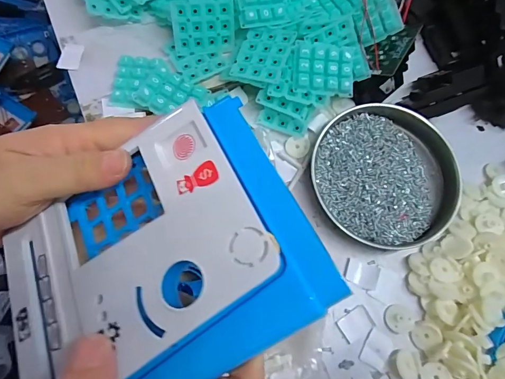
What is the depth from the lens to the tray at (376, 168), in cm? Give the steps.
Opposite edges: (310, 177), (460, 177)
Actual span across the view ≈ 14.4 cm
Span in pixels = 460 - 310 = 150 px
Focal length ≈ 370 px
Depth = focal length * actual span / span in pixels = 370 * 14.4 / 150 = 35.5 cm
